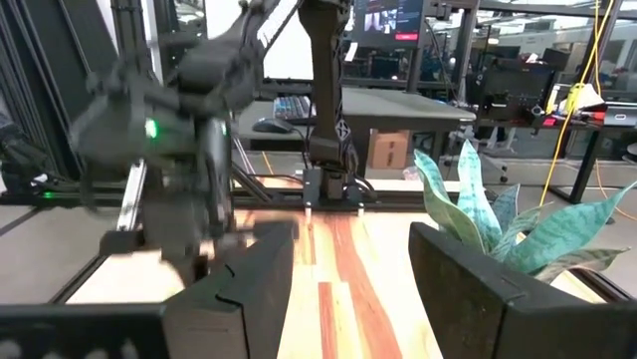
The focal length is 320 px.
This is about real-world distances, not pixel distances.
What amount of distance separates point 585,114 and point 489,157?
1219 millimetres

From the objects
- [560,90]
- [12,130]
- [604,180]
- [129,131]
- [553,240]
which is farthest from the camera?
[604,180]

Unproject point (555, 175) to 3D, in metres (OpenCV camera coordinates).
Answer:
(2.499, -0.052, 3.441)

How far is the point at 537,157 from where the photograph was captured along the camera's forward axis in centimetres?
363.4

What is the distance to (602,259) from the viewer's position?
202 mm

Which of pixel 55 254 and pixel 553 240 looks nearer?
pixel 553 240

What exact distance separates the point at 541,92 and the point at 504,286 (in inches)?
101.90

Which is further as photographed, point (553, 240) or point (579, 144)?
point (579, 144)

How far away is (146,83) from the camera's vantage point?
0.24 meters

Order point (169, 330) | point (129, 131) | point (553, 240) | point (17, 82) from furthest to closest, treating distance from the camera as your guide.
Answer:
point (17, 82), point (553, 240), point (129, 131), point (169, 330)

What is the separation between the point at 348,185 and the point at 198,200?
468 mm

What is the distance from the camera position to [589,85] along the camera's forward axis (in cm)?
260.4

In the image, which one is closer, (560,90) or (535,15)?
(560,90)

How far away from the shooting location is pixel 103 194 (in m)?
0.64

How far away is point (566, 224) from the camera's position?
285 mm

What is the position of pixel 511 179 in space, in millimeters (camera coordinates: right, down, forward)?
(1988, -9, 3402)

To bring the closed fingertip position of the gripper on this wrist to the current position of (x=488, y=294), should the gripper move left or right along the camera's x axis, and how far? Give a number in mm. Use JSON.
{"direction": "right", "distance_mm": 22}

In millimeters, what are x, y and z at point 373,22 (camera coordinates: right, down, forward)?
(179, -565, 1155)

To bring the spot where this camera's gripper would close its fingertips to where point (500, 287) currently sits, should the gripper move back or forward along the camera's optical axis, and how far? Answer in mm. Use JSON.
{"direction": "back", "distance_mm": 47}

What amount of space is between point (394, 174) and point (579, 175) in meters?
1.65

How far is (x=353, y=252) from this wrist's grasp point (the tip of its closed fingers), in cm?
43.3

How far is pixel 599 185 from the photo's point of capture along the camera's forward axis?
10.624ft

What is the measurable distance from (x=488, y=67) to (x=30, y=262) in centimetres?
285.4

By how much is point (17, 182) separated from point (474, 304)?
2.673 ft

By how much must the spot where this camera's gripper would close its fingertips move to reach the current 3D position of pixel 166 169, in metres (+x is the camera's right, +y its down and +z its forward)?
(-0.134, -0.027, 0.144)

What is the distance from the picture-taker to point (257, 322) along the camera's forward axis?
0.216ft

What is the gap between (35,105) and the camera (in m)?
2.19
